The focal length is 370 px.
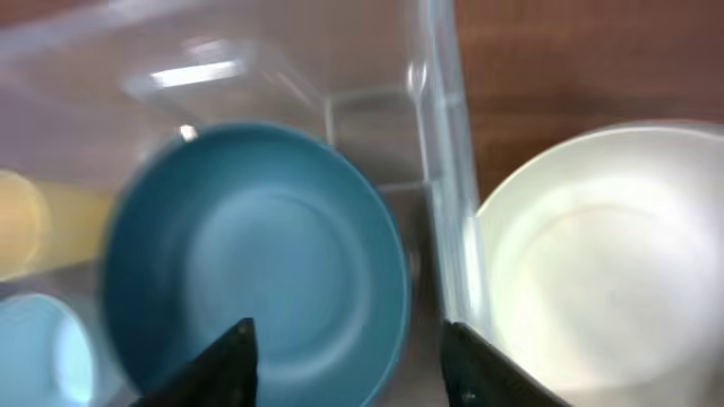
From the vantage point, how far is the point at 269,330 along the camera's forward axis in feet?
0.84

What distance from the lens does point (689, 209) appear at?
0.749ft

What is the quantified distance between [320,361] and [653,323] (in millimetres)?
220

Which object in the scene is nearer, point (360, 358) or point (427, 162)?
point (360, 358)

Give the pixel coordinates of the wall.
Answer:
(440, 170)

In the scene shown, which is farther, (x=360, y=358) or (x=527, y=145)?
(x=527, y=145)

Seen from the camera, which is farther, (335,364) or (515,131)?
(515,131)

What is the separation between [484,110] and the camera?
269mm

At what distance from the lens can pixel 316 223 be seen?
0.26m

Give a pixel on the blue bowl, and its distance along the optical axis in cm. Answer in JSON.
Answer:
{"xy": [255, 266], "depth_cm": 26.3}

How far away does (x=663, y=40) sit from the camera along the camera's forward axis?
245 mm

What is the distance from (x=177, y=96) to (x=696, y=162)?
384 mm

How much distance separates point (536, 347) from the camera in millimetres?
247

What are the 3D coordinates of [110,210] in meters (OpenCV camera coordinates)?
(-0.204, 0.007, 0.299)

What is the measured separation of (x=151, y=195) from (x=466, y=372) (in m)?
0.23

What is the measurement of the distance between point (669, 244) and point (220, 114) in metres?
0.35

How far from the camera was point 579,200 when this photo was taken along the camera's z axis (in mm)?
241

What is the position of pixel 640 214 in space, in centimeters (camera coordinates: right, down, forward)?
(18.4, 0.8, 23.7)

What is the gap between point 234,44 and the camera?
1.037 feet
